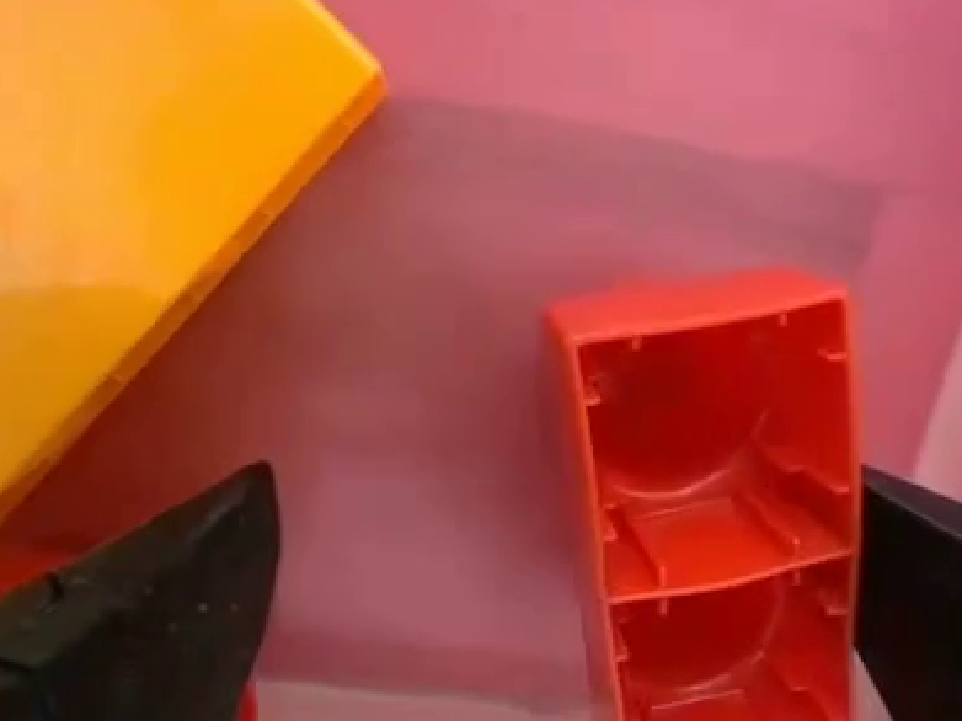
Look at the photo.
[request] If the robot's other arm moved the yellow block seen at (87, 97) into line with this gripper, toward which side of the image would it move it?
[A] right [B] left
[reply] [A]
[request] Quick one: left or right to back the gripper off from the red plastic block seen at (704, 362)?
[A] right [B] left
[reply] [B]
[request] In the image, is the yellow block seen at (87, 97) down or up with respect to the red plastic block seen at (704, 362)?
[A] up [B] down
[reply] [A]
